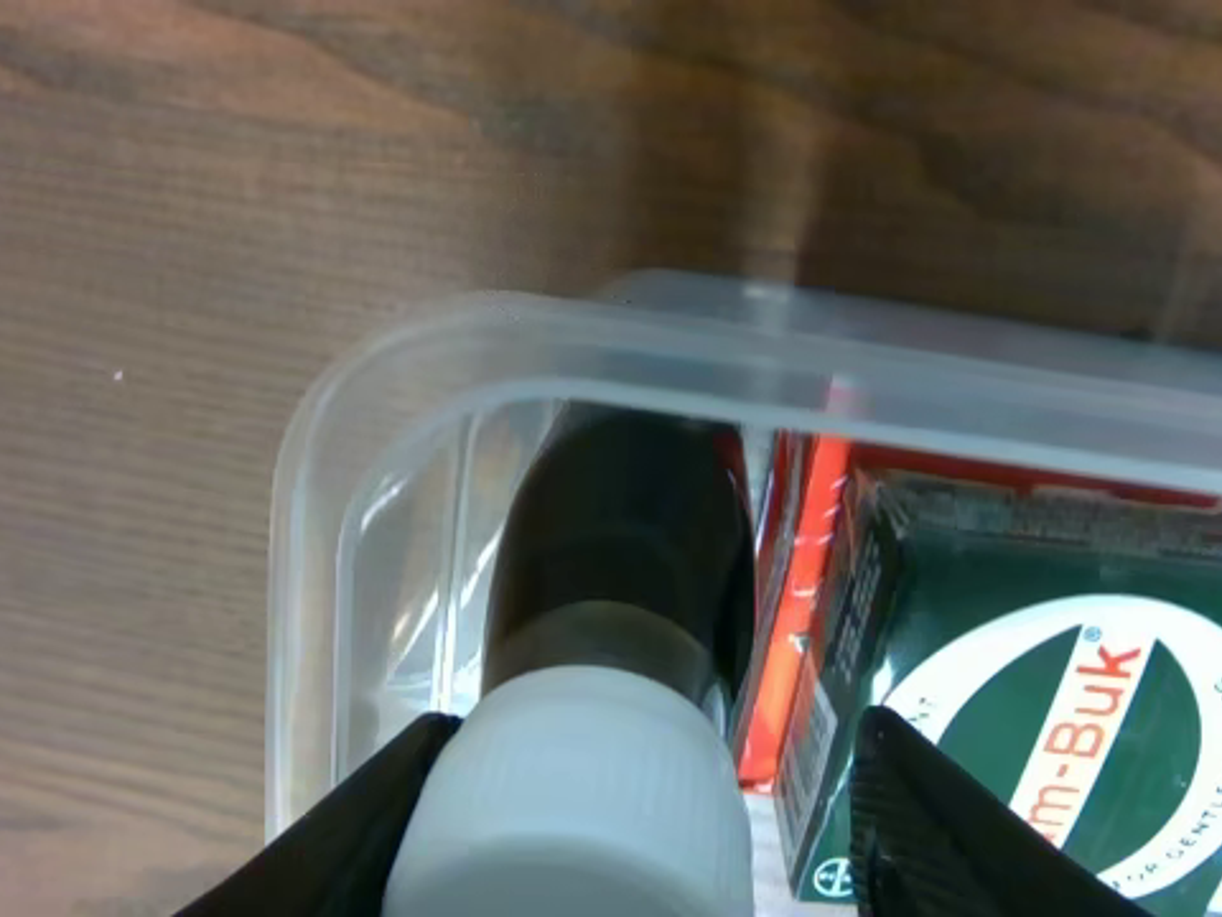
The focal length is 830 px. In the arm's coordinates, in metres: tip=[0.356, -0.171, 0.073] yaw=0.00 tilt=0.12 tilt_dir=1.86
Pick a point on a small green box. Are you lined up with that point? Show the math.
Small green box: pixel (1093, 635)
Where the gripper would land: (647, 487)
Gap right in the image ≈ 0.058 m
Gap up in the image ≈ 0.008 m (measured in the arm's xy plane; from this camera angle, the point appears below the landing spot)
Image right, in the arm's axes = (cos(yaw), sin(yaw)) = (cos(0.00), sin(0.00)) = (1.000, 0.000)
Image up, in the arm's axes = (-sin(yaw), cos(yaw)) = (0.000, 1.000)
Move = gap right × image right + gap up × image up = 0.058 × (1.000, 0.000) + 0.008 × (0.000, 1.000) = (0.058, 0.008) m
New position = tip + move = (0.356, -0.171) + (0.058, 0.008) = (0.414, -0.163) m
Distance to move = √(0.058² + 0.008²) = 0.059 m
Lined up (within 0.02 m)? 0.059 ≥ 0.02, so no
